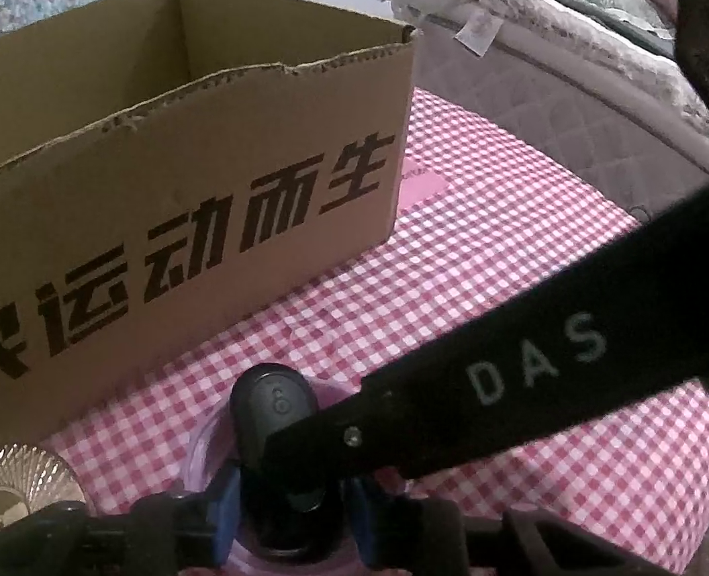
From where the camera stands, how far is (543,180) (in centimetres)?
30.3

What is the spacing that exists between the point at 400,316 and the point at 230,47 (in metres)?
0.192

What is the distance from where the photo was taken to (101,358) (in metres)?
0.161

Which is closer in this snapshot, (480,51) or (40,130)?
(40,130)

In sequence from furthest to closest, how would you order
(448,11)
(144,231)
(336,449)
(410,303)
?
(448,11), (410,303), (144,231), (336,449)

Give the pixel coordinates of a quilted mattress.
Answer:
(559, 99)

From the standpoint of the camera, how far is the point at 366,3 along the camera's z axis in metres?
1.951

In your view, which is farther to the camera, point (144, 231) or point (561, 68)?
point (561, 68)

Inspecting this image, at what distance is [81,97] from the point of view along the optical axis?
28.8cm

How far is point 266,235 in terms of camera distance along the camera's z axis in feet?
0.611

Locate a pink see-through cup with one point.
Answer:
(205, 456)

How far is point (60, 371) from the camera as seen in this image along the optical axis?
0.493 feet

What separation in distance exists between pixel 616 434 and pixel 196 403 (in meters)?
0.168

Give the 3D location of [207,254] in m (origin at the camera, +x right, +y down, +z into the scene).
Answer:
(-0.051, -0.012, 0.171)

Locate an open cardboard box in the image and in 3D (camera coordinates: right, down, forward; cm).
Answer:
(156, 221), at (-6.1, -2.2, 14.7)

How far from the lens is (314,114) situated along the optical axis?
16.6 centimetres

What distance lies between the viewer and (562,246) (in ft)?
0.842

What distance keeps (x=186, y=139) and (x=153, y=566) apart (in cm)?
11.6

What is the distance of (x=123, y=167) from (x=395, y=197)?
5.20 inches

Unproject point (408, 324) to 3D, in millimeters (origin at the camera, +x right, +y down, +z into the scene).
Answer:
(23, 15, 210)
